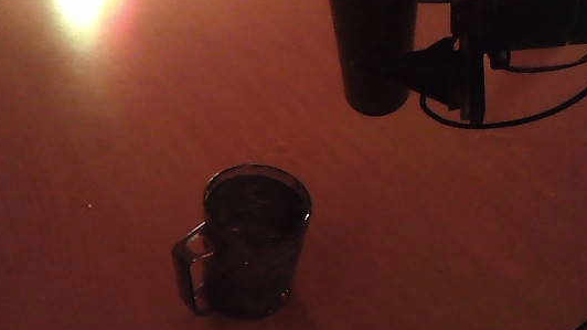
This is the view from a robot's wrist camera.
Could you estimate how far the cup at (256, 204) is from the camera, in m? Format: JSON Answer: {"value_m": 0.386}
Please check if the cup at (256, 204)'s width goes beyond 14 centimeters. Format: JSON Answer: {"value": false}
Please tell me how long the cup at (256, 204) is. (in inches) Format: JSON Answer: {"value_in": 4.7}
